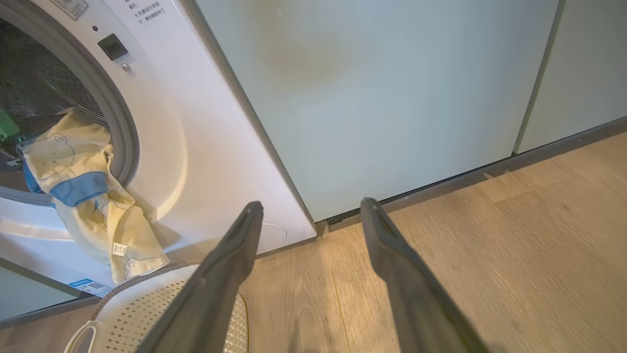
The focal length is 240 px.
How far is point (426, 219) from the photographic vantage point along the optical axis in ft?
1.666

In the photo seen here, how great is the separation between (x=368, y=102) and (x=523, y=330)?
41.0 cm

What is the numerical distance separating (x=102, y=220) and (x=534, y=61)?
70.6 cm

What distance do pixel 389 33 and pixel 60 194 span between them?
50.7 cm

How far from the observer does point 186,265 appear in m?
0.447

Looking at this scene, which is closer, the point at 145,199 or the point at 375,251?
the point at 375,251

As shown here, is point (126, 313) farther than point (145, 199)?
Yes

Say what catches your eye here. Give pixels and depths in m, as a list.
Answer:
- washing machine (195, 146): 0.327 m
- basket (128, 321): 0.474 m
- grey gasket (120, 128): 0.309 m

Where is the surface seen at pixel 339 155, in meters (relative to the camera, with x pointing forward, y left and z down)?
(0.377, -0.042, -0.033)

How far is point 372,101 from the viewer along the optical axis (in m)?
0.322

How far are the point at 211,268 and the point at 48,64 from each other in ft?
1.375

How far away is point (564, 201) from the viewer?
44.2cm

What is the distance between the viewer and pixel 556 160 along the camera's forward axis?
50.5cm

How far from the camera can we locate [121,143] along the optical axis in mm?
323

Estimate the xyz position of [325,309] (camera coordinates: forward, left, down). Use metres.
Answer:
(0.449, -0.024, 0.249)

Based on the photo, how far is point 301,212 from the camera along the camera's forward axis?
1.511ft

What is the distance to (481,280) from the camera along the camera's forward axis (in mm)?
405
